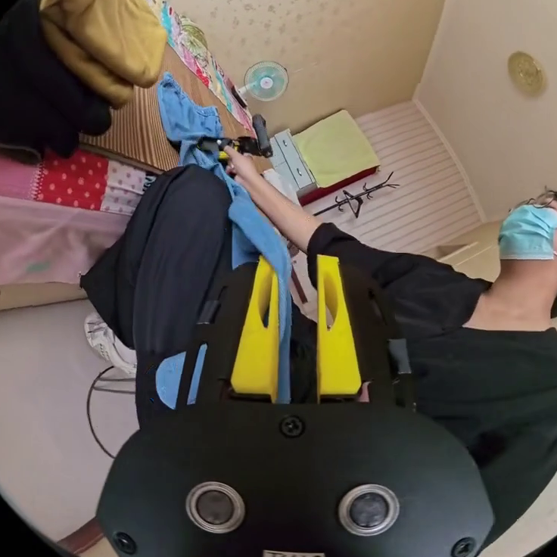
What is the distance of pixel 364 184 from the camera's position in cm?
319.5

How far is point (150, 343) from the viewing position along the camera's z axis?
33.7 cm

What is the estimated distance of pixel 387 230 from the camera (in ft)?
10.66

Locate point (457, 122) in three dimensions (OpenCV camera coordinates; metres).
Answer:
(2.836, -2.505, 2.052)

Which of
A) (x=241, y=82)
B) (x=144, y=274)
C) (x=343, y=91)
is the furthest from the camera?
(x=343, y=91)

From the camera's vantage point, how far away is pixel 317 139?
9.743 ft

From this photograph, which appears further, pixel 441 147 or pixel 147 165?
pixel 441 147

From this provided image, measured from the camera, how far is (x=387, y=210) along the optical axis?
125.45 inches

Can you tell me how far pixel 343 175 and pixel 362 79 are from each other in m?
1.59

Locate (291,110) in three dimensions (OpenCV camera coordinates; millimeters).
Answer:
(131, -2463, 2561)

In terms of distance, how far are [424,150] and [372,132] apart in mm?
1015

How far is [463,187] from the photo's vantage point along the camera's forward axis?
8.930 feet

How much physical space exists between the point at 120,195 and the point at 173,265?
21.4cm

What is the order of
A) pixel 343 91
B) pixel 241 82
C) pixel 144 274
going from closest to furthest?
pixel 144 274 < pixel 241 82 < pixel 343 91

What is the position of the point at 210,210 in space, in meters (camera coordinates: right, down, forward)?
(-0.128, -0.124, 0.376)

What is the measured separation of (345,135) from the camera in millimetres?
2849

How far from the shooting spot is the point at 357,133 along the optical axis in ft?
9.17

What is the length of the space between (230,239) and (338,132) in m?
3.53

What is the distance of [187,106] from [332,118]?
3237mm

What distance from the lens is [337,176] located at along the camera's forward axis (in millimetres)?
2998

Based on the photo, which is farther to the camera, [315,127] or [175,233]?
[315,127]

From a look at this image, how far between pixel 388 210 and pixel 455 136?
6.259ft
